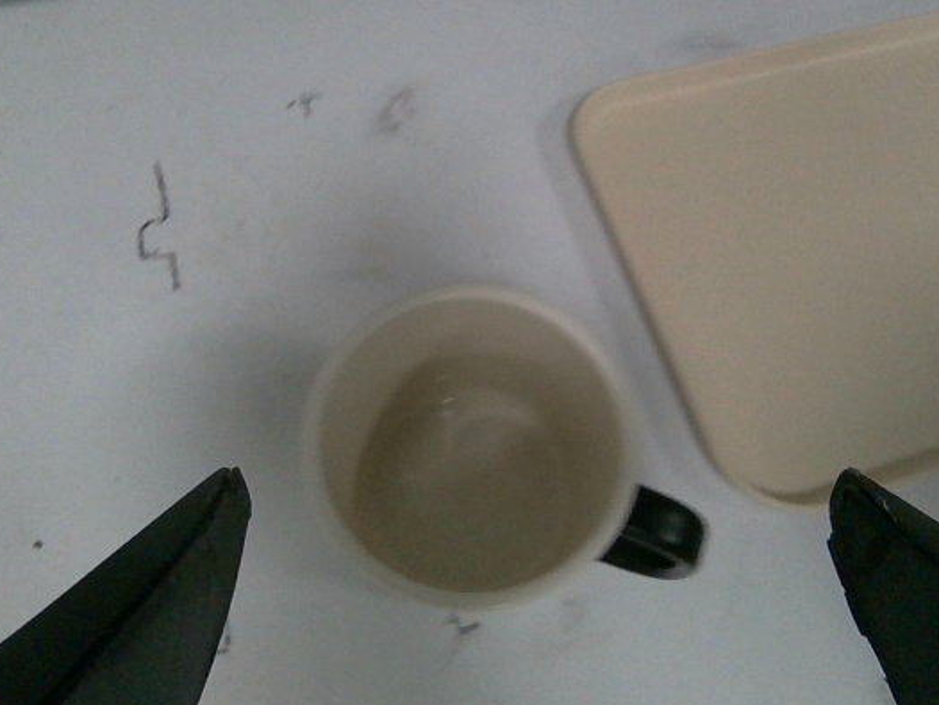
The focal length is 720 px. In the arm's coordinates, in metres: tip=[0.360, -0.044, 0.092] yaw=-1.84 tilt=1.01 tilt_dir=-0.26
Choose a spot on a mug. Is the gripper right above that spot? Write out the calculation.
Mug: pixel (472, 461)
Going straight down, the gripper lands at: (484, 580)
Offset right in the picture ≈ -0.001 m
Offset up in the picture ≈ 0.057 m
Picture right, in the arm's axes = (cos(yaw), sin(yaw)) = (cos(-1.84), sin(-1.84)) = (-0.266, -0.964)
Picture up, in the arm's axes = (-sin(yaw), cos(yaw)) = (0.964, -0.266)
Move = offset right × picture right + offset up × picture up = -0.001 × (-0.266, -0.964) + 0.057 × (0.964, -0.266) = (0.055, -0.014) m
New position = tip + move = (0.360, -0.044) + (0.055, -0.014) = (0.415, -0.058) m
Length of the move = √(0.055² + (-0.014)²) = 0.057 m
Lined up (within 0.02 m)? 0.057 ≥ 0.02, so no
